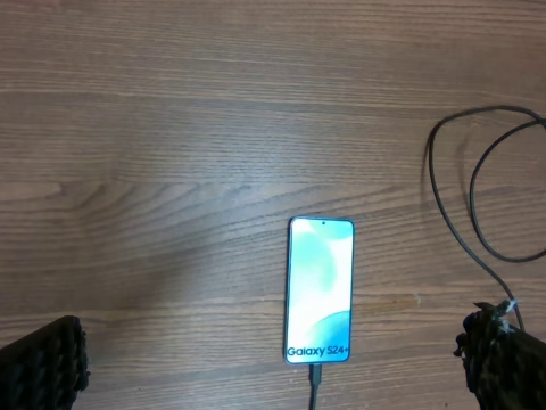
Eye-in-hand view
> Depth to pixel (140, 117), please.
37.2 cm
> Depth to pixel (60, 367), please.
8.1 cm
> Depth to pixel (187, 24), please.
38.9 cm
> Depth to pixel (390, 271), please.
43.9 cm
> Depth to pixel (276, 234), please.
40.5 cm
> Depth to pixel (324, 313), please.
40.7 cm
